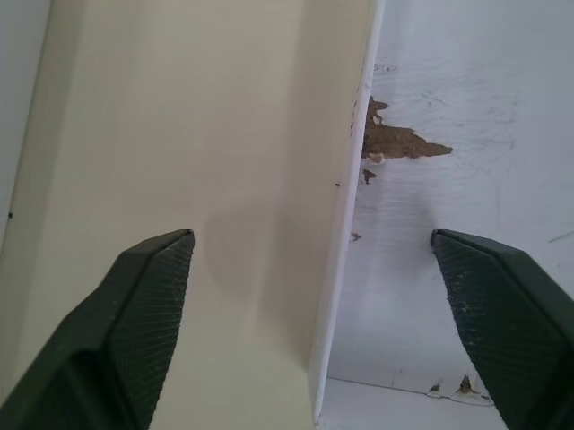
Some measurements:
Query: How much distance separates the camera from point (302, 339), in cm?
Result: 11.3cm
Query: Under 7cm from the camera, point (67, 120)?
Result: no
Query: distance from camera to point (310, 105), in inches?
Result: 4.5in
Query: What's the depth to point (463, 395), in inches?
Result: 4.2in
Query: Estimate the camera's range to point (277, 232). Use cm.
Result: 11.3cm
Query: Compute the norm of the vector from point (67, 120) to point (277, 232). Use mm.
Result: 82mm
